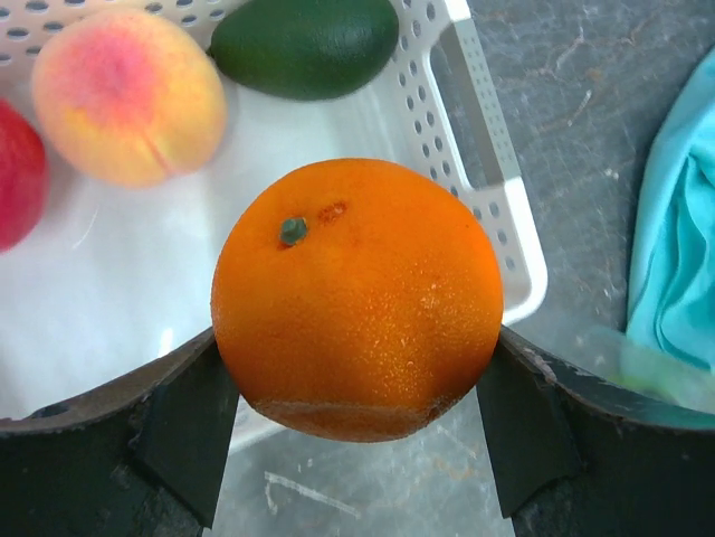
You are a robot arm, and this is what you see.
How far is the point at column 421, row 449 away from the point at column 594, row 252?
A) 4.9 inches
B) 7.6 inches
B) 7.6 inches
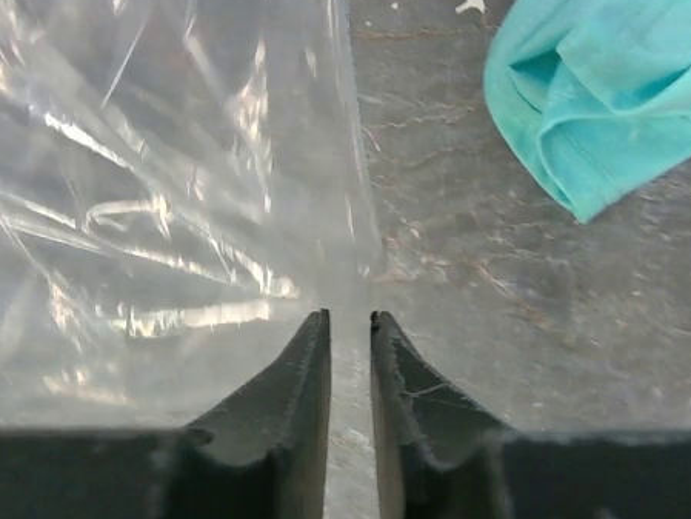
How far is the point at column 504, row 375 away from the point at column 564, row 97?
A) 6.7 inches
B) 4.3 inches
B) 4.3 inches
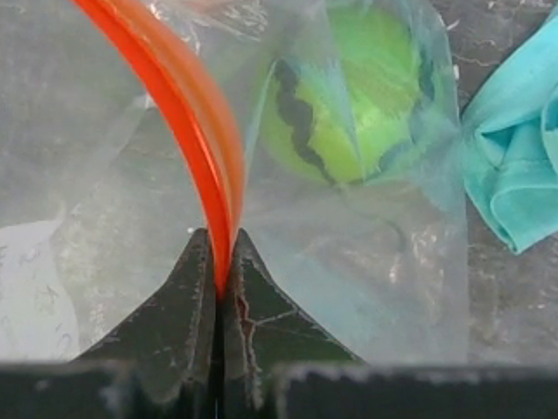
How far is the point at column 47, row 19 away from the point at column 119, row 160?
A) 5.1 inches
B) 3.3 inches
B) 3.3 inches
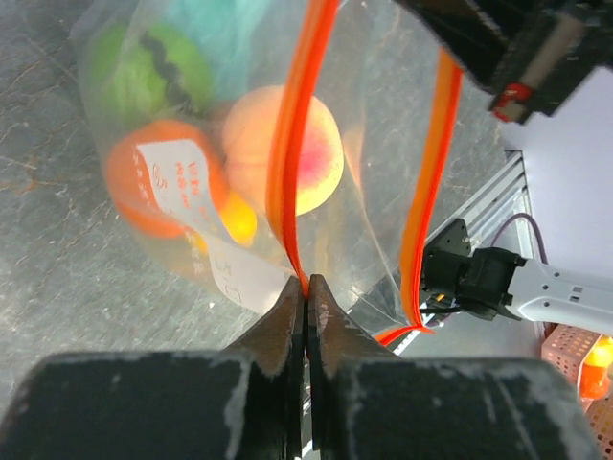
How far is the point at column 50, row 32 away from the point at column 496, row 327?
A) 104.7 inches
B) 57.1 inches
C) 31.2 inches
C) 31.2 inches
